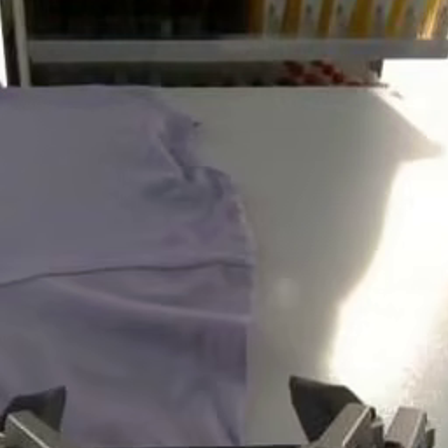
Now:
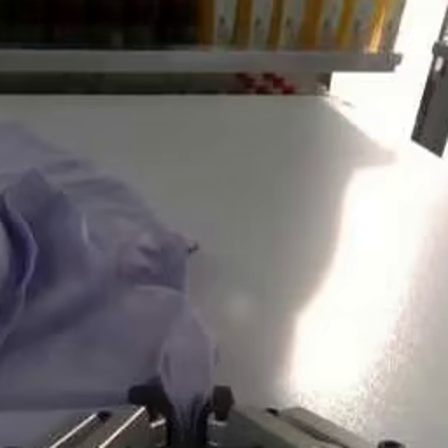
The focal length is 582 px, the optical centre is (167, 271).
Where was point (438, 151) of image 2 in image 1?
out of view
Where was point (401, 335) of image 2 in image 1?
[441, 326]
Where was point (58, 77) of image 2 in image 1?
[109, 67]
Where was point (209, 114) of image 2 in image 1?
[258, 107]
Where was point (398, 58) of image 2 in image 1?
out of view
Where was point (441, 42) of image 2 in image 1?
out of view
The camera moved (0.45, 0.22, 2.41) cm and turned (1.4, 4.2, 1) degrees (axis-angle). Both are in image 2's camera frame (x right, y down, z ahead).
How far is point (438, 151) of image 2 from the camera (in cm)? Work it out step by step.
Same point in image 1: out of view, so can't triangulate
Depth ≈ 116.5 cm
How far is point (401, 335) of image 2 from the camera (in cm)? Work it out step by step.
Same point in image 1: (441, 326)
Lens distortion: small
Without the rotation = (441, 326) rotated by (-1.4, -4.2, -1) degrees = (392, 334)
Parallax in x = 392 - 401 = -9 px, too small to triangulate
Depth ≈ 30.5 cm
